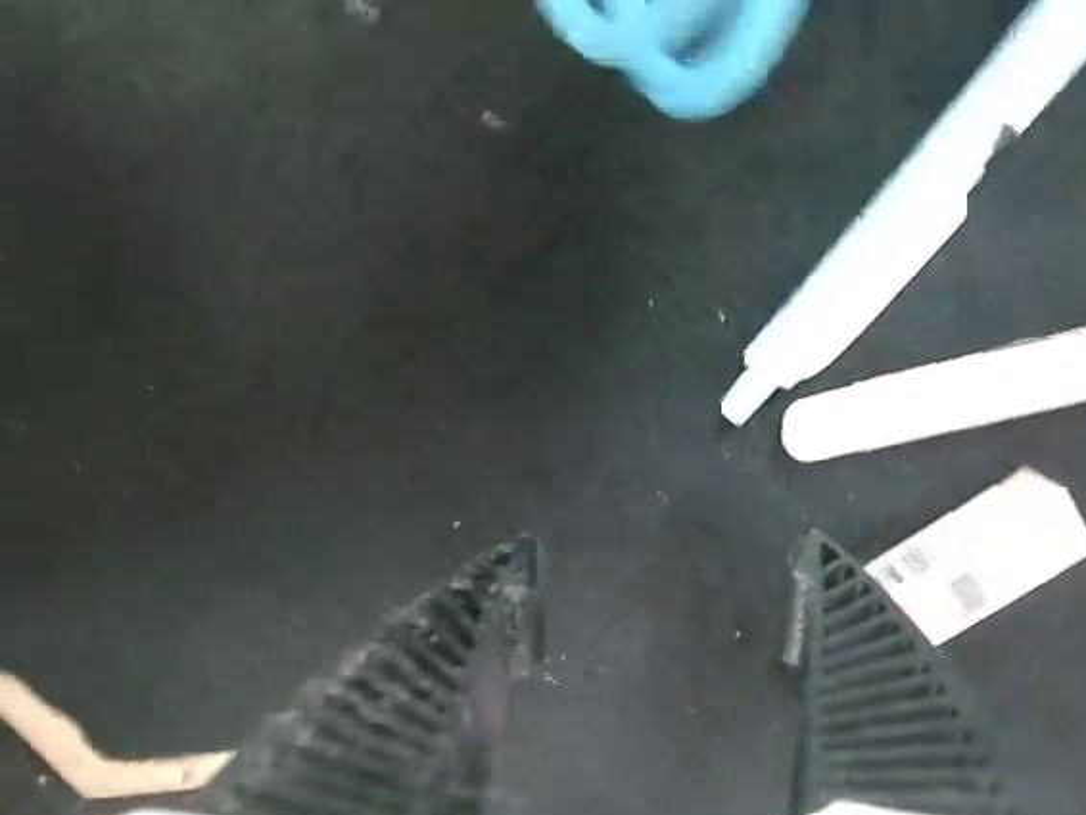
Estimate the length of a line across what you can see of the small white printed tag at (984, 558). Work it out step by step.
True size ~ 2.2 cm
Edges: (955, 510), (1012, 603)
Size in pixels = sqrt((1012 - 955)**2 + (603 - 510)**2) = 109 px
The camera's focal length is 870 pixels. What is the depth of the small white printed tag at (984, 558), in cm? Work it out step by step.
Distance from the camera = focal length * true size / size in pixels = 870 * 2.2 / 109 = 17.6 cm
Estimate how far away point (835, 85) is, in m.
0.168
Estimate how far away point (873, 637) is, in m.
0.105
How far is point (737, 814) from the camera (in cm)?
20.4
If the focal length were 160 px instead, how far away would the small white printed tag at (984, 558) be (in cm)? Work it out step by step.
Distance from the camera = focal length * true size / size in pixels = 160 * 2.2 / 109 = 3.2 cm
